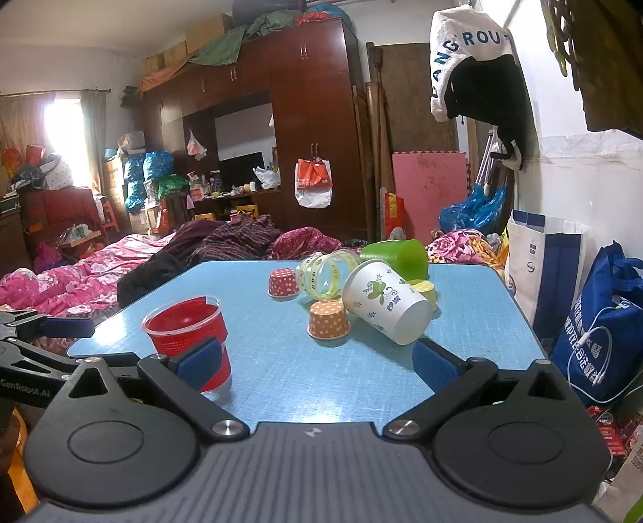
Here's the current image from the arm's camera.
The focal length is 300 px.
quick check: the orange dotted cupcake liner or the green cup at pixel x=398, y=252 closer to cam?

The orange dotted cupcake liner.

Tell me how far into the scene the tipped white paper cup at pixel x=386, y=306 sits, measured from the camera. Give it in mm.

284 mm.

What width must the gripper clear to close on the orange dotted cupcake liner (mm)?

43 mm.

